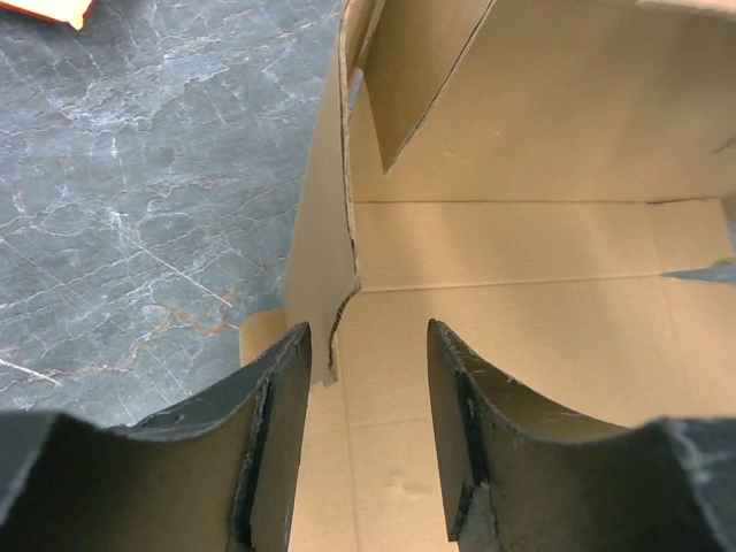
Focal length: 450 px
the brown corrugated cardboard box @ x=530, y=161 from gripper fingertips: 0.17 metres
